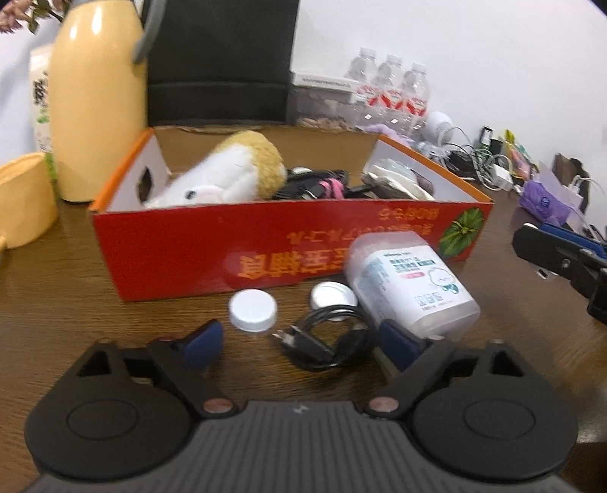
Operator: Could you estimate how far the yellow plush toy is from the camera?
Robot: 0.19 metres
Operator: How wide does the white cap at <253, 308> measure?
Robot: 0.03 metres
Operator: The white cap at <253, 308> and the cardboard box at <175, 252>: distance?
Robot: 0.06 metres
